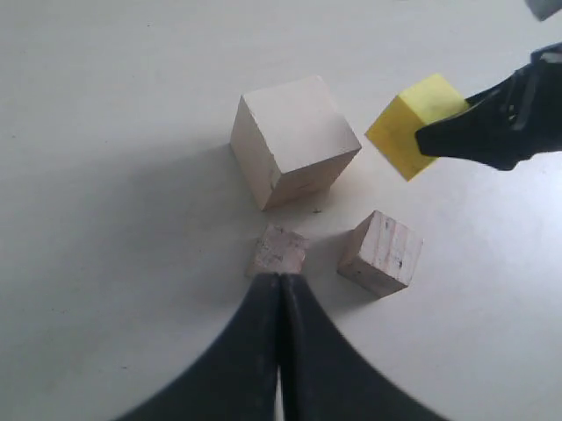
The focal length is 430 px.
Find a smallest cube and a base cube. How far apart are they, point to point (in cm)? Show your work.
Smallest cube: pixel (379, 259), depth ≈ 35.9 cm
Base cube: pixel (293, 142), depth ≈ 35.3 cm
Offset across the image ≈ 12.0 cm
Depth offset = 35.9 - 35.3 = 0.6 cm
Distance = √(offset across the image² + depth offset²) = √(12.0² + 0.6²) = 12.0 cm
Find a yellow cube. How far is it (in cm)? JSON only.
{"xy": [432, 100], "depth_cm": 33.8}
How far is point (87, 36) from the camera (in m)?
0.445
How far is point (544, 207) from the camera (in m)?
0.491
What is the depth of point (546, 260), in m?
0.461
